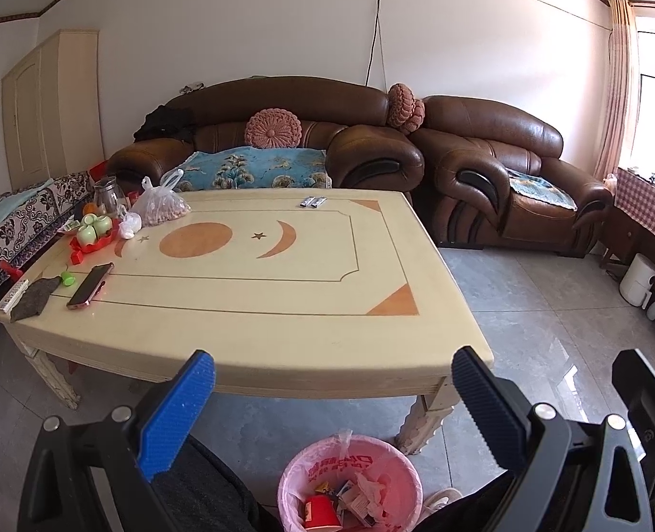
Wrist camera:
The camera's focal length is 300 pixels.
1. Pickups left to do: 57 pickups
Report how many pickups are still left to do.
57 pickups
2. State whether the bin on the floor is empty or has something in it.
The bin has some rubbish in it.
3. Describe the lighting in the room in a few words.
Bright daylight from the right
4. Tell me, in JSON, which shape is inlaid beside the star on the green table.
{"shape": "crescent moon", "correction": "the table is cream, not green"}
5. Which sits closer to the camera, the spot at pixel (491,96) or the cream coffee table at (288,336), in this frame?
cream coffee table at (288,336)
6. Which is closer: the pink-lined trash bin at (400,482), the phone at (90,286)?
pink-lined trash bin
